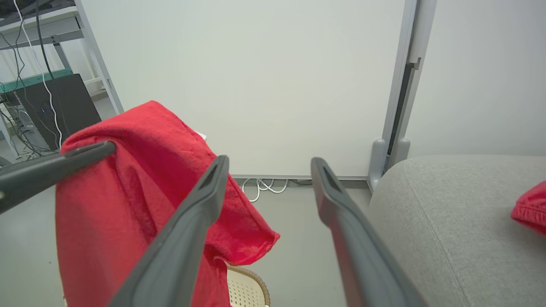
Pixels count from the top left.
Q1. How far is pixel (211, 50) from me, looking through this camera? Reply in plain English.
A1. 649 mm or so.

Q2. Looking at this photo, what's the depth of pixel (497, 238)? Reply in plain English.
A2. Maybe 244 mm.

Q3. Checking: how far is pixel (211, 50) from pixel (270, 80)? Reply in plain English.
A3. Approximately 206 mm.

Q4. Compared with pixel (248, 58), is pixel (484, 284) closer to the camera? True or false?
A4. true

